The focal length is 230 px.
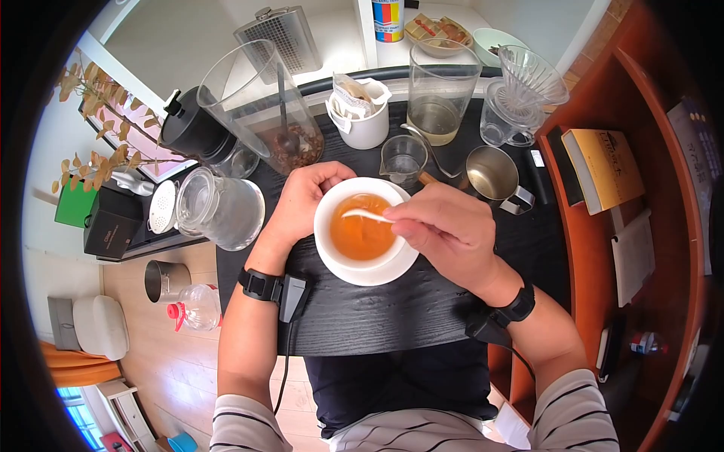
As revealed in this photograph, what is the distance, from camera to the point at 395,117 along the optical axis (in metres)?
0.35

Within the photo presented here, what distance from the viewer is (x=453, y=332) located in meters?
0.29

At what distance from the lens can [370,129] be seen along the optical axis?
0.30 m

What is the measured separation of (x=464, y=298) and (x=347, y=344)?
0.18 meters

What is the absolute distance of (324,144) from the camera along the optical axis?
349mm

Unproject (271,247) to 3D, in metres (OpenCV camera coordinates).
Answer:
(-0.132, 0.017, 0.271)

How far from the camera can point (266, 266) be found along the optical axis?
270mm

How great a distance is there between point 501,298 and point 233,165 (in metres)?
0.47

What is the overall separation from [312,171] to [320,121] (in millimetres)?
151

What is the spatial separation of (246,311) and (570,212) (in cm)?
62.3

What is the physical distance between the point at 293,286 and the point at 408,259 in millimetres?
151

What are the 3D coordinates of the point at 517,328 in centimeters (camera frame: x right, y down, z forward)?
(18.0, 12.1, 23.6)

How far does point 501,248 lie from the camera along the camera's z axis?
30.6 cm

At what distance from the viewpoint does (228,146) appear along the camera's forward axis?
27.2cm

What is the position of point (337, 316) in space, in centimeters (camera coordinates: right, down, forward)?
(-5.4, 11.5, 30.8)

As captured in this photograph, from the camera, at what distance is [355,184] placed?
0.821 feet

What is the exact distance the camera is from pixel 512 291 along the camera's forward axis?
22.6cm
